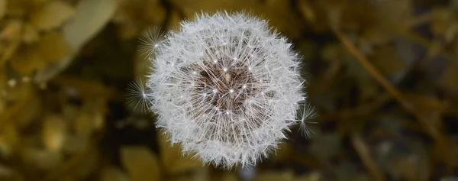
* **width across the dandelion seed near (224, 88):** 1.8 inches
